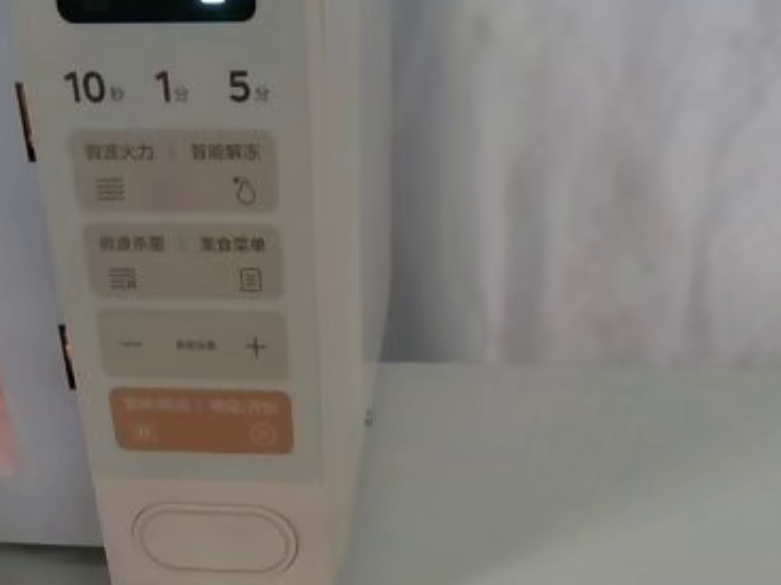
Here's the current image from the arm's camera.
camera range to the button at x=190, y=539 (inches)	11.5
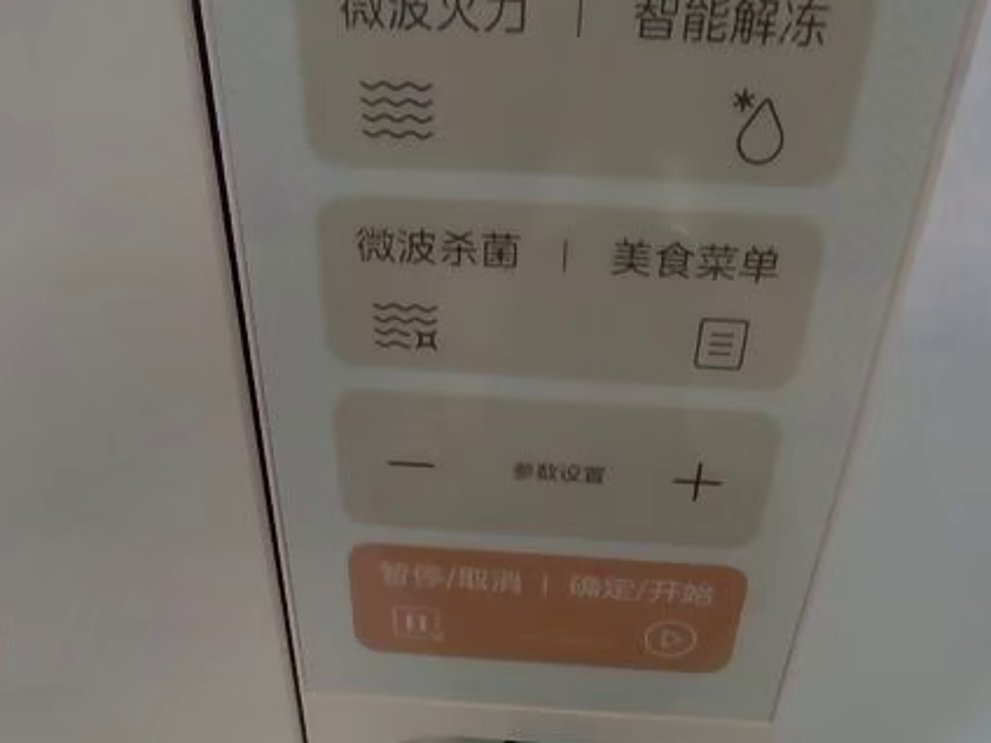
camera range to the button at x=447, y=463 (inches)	5.0
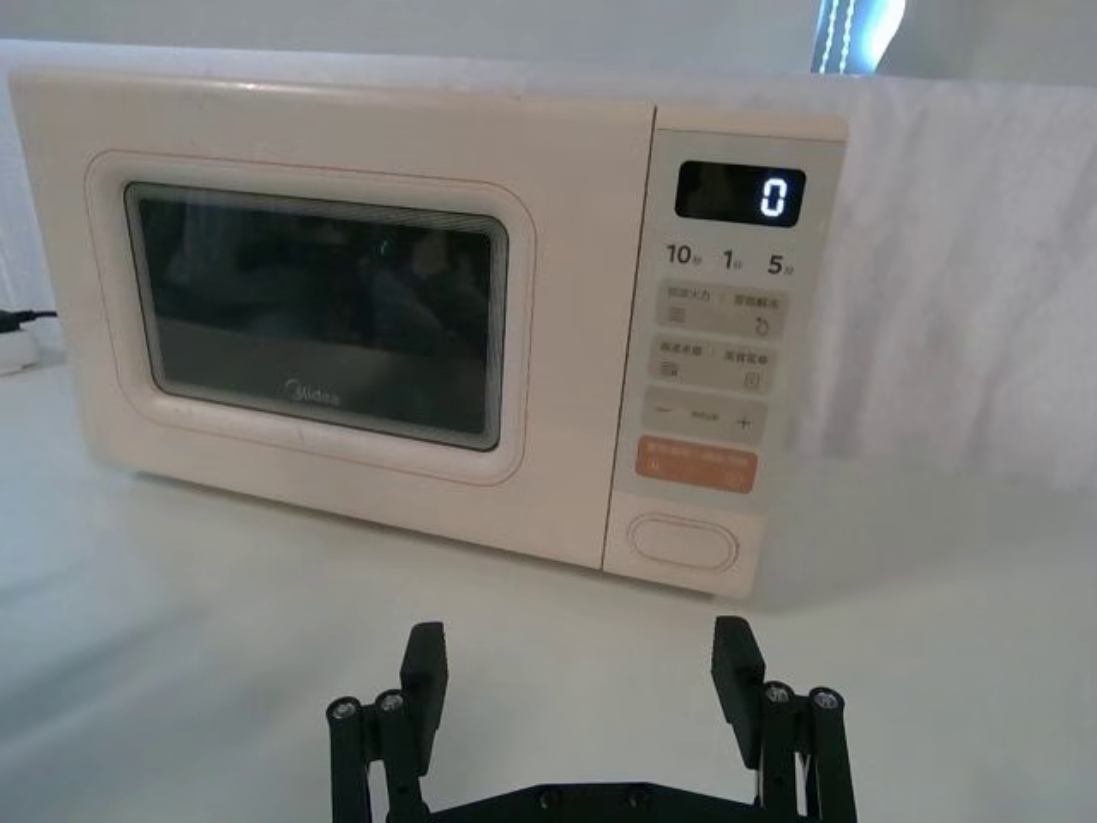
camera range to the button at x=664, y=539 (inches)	14.2
